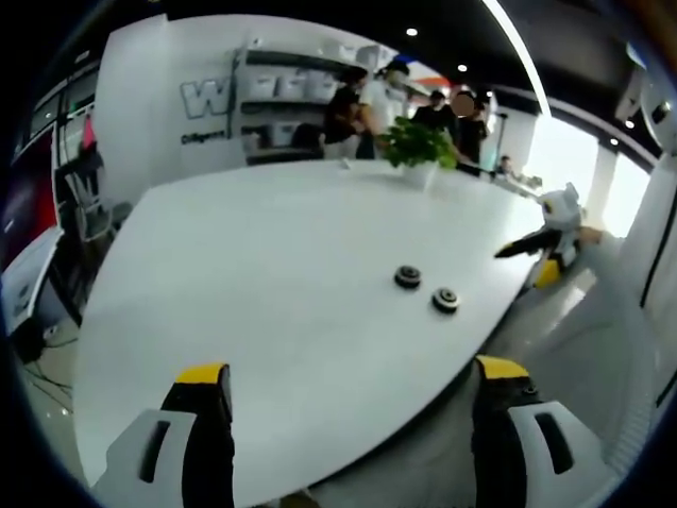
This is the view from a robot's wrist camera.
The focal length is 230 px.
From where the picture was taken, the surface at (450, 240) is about 498 millimetres away.
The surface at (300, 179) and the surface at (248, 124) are 1938 millimetres apart.
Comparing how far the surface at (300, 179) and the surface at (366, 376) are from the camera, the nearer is the surface at (366, 376).
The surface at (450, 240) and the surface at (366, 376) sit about 410 millimetres from each other.
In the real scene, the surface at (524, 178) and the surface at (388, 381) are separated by 4541 millimetres, point to point.
